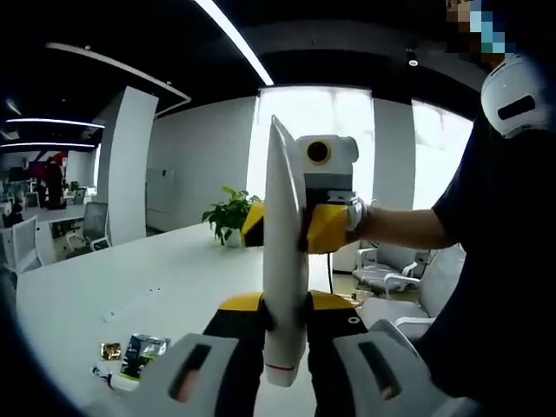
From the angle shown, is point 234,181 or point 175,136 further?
point 175,136

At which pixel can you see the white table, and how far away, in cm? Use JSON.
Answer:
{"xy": [130, 278], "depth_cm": 51.4}

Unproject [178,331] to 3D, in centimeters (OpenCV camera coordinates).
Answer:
(-27.8, 33.1, 35.3)

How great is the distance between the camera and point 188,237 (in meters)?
1.139

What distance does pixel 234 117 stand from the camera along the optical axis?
8.552 ft

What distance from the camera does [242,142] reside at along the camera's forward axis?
2.601 meters

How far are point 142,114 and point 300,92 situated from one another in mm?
2522

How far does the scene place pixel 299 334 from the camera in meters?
0.093

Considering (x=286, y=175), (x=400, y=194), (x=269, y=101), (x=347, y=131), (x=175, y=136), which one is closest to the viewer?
(x=286, y=175)

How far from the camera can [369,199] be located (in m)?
2.254

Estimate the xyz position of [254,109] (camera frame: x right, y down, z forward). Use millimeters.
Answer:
(-425, -1525, 2528)

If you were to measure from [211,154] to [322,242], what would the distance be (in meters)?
3.014

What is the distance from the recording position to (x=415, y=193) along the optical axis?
2034mm

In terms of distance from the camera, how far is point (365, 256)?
71.76 inches

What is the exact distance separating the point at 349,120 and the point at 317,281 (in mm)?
2282

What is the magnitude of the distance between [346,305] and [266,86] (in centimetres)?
306.5

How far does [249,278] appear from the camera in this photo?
727 millimetres

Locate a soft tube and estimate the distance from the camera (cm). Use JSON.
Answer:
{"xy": [284, 261], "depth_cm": 8.7}

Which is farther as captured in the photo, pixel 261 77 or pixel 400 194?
pixel 400 194
